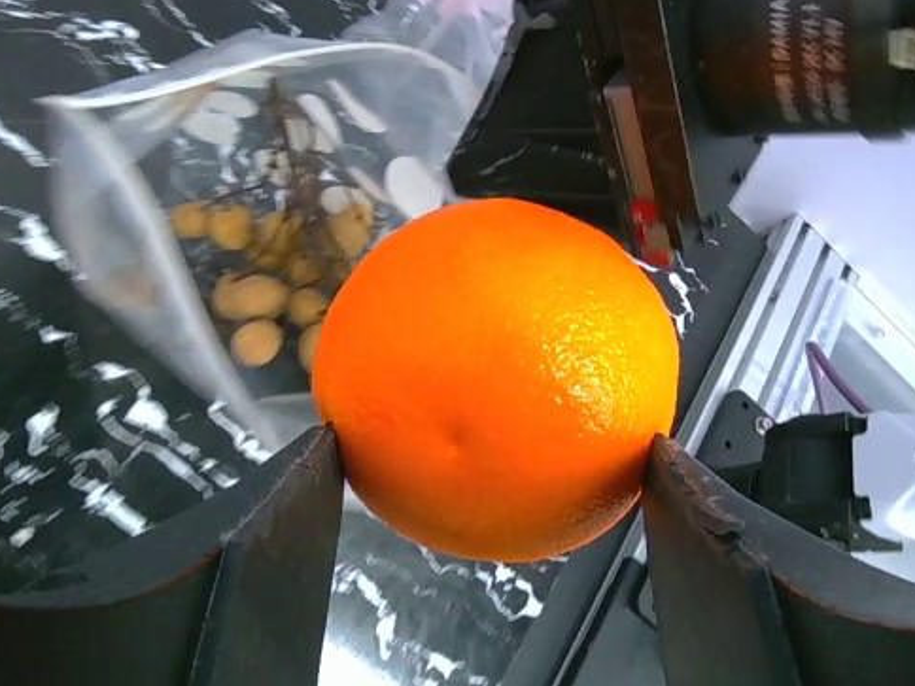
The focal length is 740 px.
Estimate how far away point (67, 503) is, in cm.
36.3
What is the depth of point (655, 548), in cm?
13.8
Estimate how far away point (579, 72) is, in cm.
19.2
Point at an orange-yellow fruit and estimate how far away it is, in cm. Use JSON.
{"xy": [496, 363], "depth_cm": 12.7}
